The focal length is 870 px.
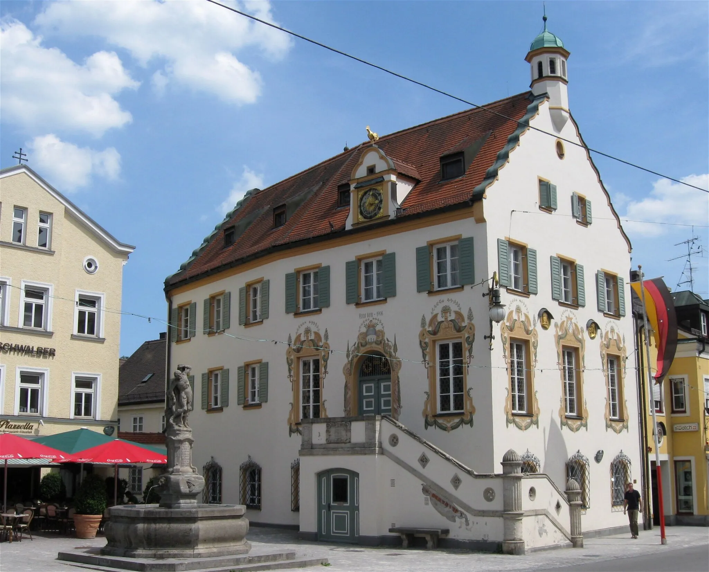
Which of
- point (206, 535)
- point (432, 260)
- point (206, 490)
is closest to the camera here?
point (206, 535)

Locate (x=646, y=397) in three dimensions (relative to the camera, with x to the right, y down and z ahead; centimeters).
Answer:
(1024, 390, 3069)

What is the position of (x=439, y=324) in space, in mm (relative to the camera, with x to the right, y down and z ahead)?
(2395, 1078, 24656)

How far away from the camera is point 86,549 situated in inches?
761

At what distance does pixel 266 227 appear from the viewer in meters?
33.4

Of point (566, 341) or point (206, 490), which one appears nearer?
point (566, 341)

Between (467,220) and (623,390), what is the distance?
9.04 m

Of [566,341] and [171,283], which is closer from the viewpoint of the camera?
[566,341]

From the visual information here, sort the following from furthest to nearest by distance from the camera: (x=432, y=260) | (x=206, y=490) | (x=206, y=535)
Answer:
(x=206, y=490)
(x=432, y=260)
(x=206, y=535)

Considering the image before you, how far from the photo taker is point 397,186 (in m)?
26.8

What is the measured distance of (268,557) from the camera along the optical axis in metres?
16.9

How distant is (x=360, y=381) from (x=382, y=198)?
221 inches

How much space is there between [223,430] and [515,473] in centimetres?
1385

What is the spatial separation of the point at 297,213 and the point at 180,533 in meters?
16.8

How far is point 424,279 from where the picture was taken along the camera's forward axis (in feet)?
82.3

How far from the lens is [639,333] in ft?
102

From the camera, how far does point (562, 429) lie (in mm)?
25703

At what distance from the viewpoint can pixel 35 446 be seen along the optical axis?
22.8 m

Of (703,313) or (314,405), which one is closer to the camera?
(314,405)

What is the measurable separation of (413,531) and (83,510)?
9015mm

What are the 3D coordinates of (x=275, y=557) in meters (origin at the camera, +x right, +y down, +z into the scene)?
(-1.55, 5.30, 17.11)

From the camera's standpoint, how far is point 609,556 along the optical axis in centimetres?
2002

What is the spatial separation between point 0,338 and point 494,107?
17.9 meters
